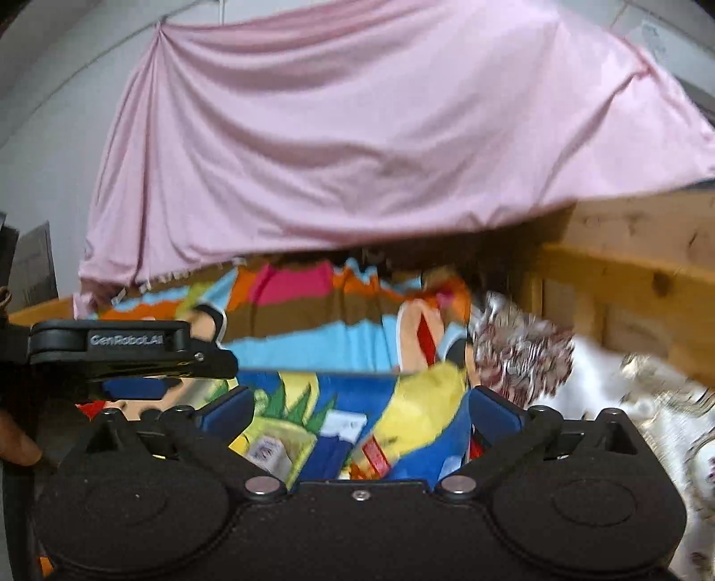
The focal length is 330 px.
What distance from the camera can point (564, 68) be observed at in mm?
367

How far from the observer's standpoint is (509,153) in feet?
1.442

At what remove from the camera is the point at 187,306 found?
52.5 centimetres

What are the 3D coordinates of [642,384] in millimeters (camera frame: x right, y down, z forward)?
(214, 58, 183)

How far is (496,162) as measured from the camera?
45.2cm

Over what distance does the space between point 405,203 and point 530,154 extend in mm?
218

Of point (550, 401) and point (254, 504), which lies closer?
point (254, 504)

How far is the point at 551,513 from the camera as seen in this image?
0.139ft

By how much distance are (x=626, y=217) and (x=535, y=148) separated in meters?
0.192

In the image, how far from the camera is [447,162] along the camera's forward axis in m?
0.472

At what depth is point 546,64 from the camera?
0.379 metres

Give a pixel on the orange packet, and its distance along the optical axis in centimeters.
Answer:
(373, 456), 29.7 centimeters

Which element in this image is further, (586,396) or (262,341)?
(262,341)

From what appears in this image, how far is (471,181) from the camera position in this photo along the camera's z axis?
0.475 m

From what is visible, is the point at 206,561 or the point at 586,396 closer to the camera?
the point at 206,561

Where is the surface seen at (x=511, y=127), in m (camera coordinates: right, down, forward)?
(0.233, -0.281, 0.428)

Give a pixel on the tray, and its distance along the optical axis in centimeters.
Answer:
(416, 389), 34.9 centimeters

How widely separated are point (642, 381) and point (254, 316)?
492mm

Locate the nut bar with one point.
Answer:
[268,447]

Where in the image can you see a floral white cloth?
(626, 402)

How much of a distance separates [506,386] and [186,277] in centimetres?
60.4
